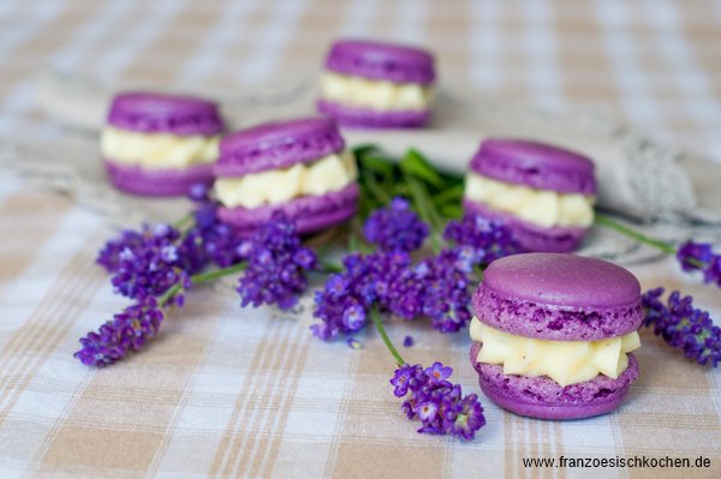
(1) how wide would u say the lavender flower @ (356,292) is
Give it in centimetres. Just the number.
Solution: 1.7
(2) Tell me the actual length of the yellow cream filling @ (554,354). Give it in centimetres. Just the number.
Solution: 4.3
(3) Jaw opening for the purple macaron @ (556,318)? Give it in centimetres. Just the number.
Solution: 4.4
